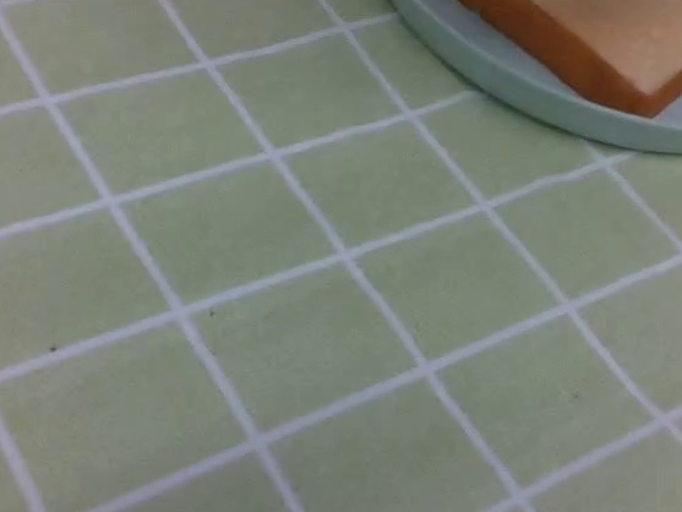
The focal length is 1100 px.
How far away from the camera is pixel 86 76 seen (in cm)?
30.9

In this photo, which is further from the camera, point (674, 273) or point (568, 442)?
point (674, 273)

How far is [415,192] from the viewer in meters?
0.309

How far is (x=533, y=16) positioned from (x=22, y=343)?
7.49 inches

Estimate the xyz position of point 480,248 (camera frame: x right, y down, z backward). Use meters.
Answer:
(0.038, -0.002, -0.301)

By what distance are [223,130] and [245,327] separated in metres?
0.067

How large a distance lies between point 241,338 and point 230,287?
0.050ft

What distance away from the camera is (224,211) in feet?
0.949

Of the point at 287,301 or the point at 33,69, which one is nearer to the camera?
the point at 287,301

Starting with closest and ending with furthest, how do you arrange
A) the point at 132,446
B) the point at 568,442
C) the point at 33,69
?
the point at 132,446
the point at 568,442
the point at 33,69

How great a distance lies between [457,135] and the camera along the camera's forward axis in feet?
1.075

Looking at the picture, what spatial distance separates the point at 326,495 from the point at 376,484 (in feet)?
0.040

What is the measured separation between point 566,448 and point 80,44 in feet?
0.572

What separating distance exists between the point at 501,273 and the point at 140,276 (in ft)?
0.313

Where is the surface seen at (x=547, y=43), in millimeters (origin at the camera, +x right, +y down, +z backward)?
(66, -68, -350)

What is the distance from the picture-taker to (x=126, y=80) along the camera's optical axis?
12.28 inches

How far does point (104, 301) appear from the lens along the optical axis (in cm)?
26.3

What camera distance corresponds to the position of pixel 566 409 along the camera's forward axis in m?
0.272

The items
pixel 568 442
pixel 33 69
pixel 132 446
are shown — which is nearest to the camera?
pixel 132 446

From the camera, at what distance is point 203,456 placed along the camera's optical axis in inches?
9.58

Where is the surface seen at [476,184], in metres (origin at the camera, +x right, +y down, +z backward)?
(0.039, -0.021, -0.317)

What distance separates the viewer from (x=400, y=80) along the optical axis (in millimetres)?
338

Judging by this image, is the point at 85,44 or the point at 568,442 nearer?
the point at 568,442
